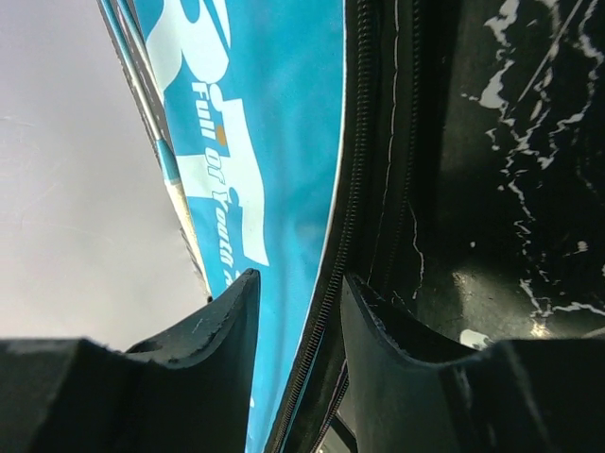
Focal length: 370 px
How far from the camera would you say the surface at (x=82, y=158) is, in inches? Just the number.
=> 21.0
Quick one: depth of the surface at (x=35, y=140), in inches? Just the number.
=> 19.5
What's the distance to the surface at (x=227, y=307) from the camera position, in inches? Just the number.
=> 4.0
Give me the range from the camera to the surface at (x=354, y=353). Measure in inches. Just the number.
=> 4.2
